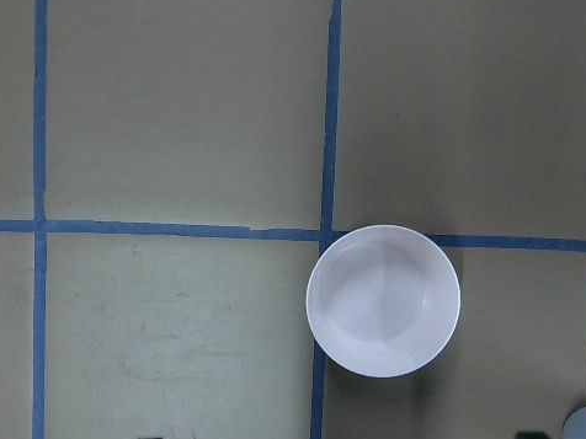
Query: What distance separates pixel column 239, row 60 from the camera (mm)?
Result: 477 mm
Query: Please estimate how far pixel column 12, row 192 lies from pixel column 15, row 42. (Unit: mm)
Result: 123 mm
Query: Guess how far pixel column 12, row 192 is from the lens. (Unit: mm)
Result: 480 mm
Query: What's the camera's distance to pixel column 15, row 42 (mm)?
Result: 475 mm
